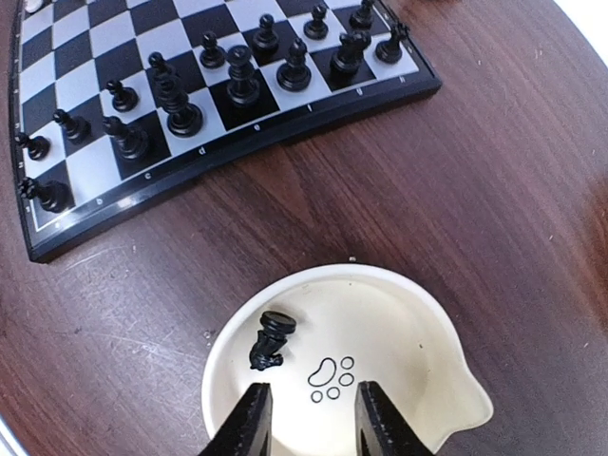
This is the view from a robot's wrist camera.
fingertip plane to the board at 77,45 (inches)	5
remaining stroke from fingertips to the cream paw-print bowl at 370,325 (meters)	0.07
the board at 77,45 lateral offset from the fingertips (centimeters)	16 left
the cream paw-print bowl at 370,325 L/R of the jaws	right
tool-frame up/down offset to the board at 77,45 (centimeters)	14 up
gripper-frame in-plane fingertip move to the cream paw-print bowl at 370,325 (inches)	1 right, 1 down
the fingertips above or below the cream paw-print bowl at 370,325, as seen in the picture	below
